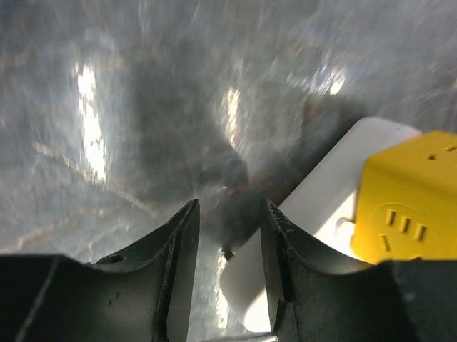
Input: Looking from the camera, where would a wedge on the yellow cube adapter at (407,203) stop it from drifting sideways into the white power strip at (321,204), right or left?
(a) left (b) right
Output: (a)
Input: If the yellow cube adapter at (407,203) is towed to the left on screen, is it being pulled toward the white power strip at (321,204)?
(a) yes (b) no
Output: (a)
